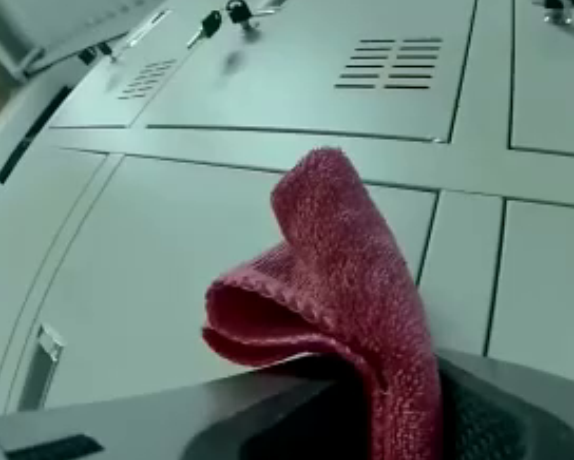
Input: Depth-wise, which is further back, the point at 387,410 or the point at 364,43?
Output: point at 364,43
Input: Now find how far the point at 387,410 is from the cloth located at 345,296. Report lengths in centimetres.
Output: 3.1
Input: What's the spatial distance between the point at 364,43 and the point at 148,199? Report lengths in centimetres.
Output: 19.4
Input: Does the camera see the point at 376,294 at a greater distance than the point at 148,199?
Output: no
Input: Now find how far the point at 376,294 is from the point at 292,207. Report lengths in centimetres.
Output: 3.4
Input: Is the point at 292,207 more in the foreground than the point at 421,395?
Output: no
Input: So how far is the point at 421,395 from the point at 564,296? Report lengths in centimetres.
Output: 7.5
